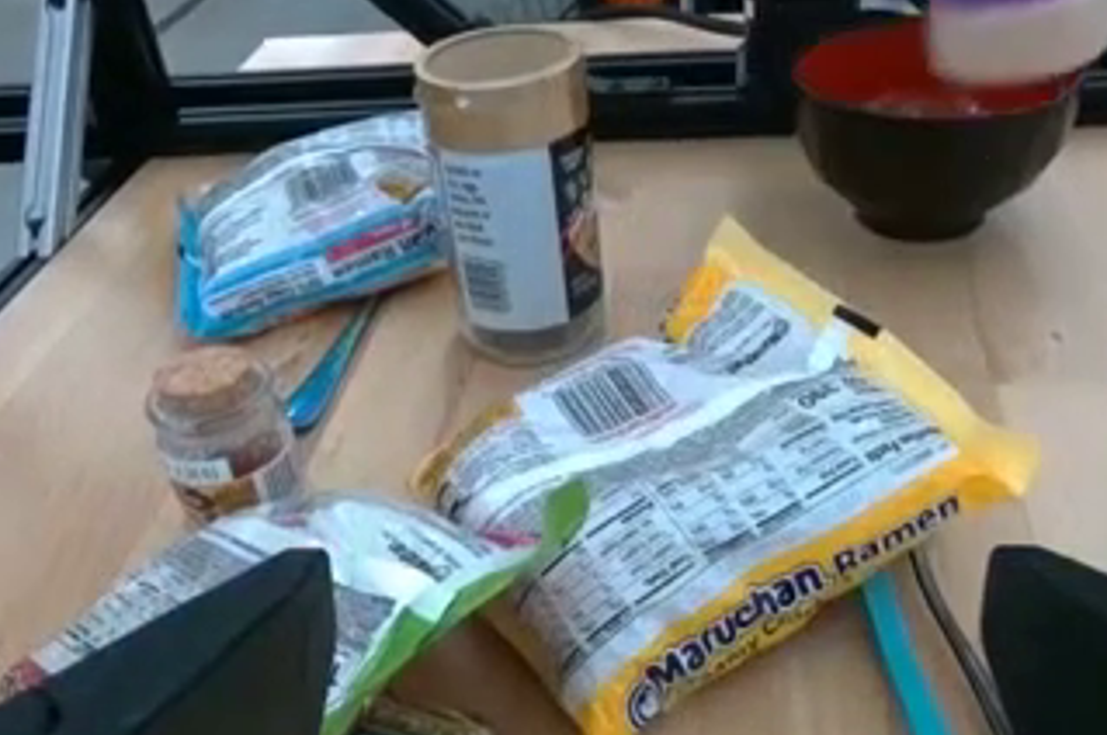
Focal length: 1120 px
(1) how long is the container located at (497, 74) actually, not in the image
Solution: Roughly 12.0 cm.
(2) Would the container located at (497, 74) make it through a 2.7 cm-wide passage?
Solution: No.
